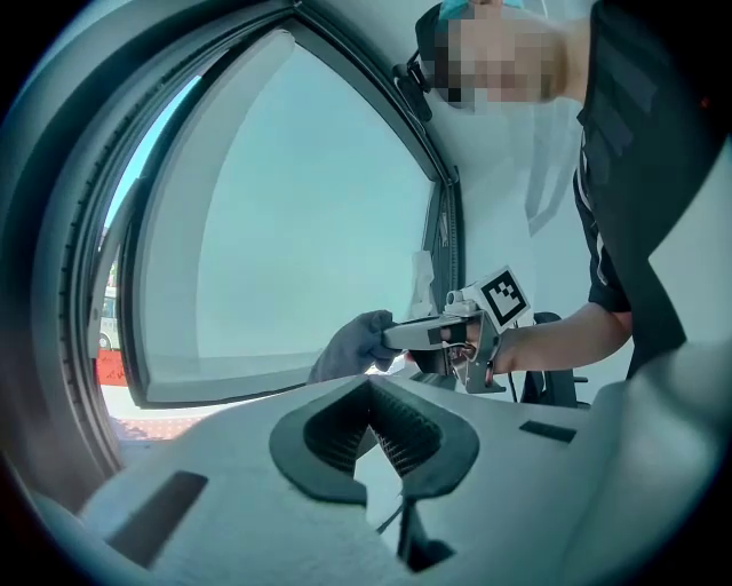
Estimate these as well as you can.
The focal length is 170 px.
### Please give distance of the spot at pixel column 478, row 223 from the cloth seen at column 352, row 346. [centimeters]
Approximately 72.3cm

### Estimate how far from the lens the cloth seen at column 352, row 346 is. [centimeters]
Approximately 20.4cm

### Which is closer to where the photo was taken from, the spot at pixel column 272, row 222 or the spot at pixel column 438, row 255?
The spot at pixel column 272, row 222

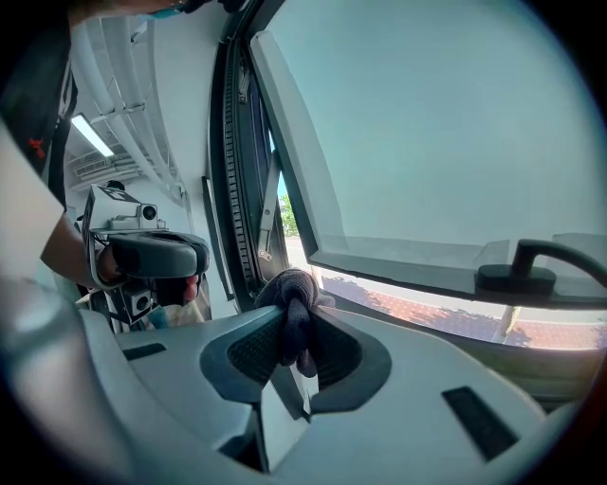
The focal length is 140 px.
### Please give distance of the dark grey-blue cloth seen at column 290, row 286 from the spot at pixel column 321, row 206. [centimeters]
Approximately 25.9cm

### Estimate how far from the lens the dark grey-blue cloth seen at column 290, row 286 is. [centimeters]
Approximately 9.8cm

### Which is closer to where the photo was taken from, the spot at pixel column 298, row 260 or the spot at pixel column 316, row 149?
The spot at pixel column 316, row 149

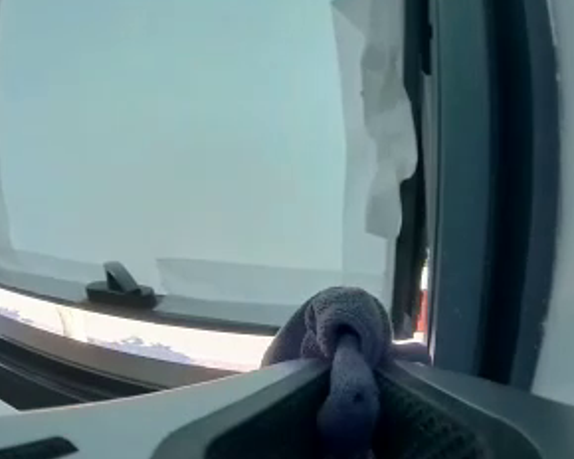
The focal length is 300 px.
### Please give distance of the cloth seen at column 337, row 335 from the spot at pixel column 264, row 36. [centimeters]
Approximately 34.9cm

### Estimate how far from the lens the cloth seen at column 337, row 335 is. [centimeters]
Approximately 10.1cm

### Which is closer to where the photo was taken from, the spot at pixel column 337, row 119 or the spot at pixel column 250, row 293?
The spot at pixel column 337, row 119

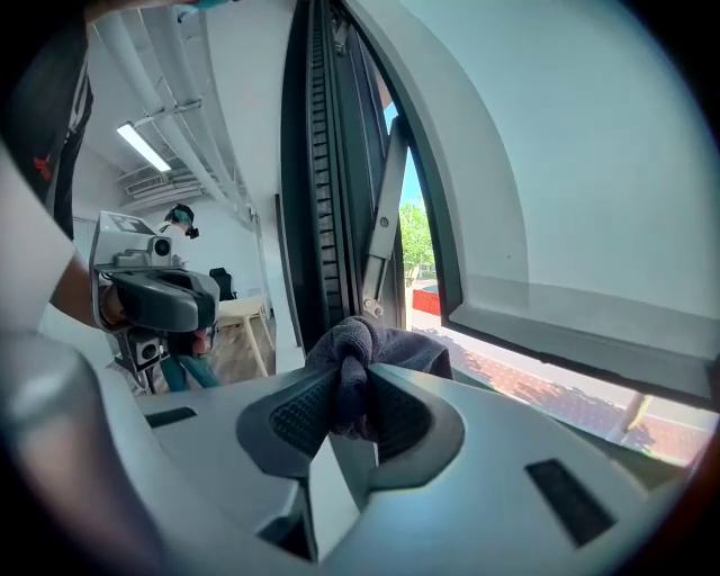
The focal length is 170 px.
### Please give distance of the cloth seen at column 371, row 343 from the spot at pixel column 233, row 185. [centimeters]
Approximately 313.8cm

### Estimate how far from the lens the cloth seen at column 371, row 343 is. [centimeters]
Approximately 10.3cm

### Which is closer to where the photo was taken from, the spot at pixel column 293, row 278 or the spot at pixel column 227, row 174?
The spot at pixel column 293, row 278

